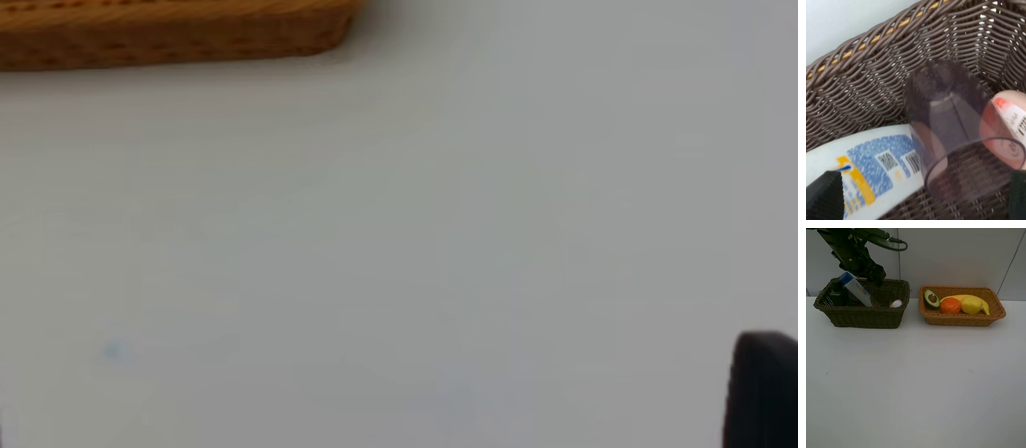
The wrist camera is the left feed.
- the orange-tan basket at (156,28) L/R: Left
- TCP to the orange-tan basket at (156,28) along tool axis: 40.2 cm
